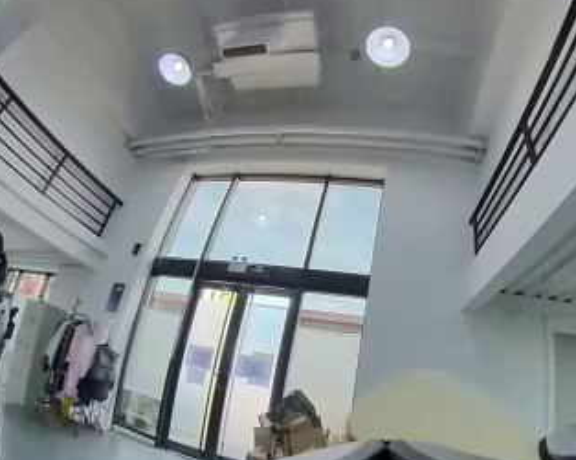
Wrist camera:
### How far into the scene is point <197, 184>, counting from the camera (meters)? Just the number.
5.52

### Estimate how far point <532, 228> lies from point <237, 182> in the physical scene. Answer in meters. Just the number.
4.60

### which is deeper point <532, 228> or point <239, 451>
point <239, 451>

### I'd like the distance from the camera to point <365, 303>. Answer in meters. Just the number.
3.34

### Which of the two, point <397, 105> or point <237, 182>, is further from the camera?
point <237, 182>

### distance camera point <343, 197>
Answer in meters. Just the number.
4.41

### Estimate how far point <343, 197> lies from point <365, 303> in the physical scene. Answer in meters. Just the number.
1.80

